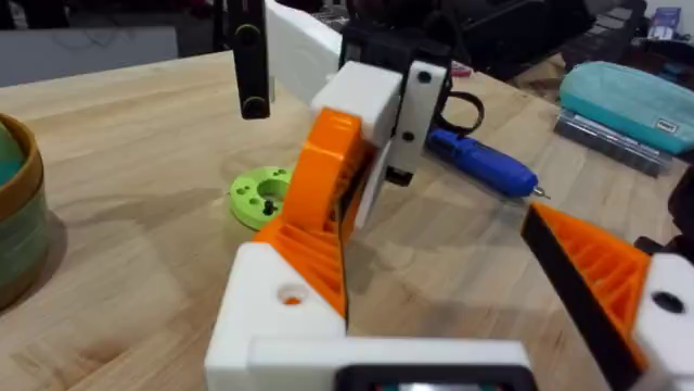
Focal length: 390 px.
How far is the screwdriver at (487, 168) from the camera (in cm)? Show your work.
True size ≈ 4.3 cm
Edges: (481, 181), (496, 151)
Size in the image = √((496 − 481)² + (181 − 151)²) = 34 px
Distance from the camera = focal length × true size ÷ size in the image = 390 × 4.3 ÷ 34 = 49.3 cm
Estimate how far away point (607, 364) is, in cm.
11.3
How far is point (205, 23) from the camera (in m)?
3.205
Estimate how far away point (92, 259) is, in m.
0.322
